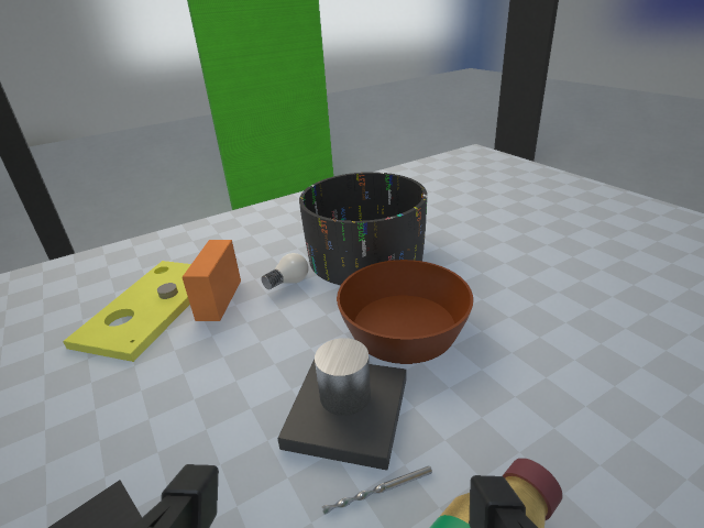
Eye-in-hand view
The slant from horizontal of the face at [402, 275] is 72°.
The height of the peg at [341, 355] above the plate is 1.5 inches.
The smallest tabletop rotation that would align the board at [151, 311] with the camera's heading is 19°.
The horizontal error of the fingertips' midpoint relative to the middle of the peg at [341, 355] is 6.7 inches.
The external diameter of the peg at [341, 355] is 1.5 inches.
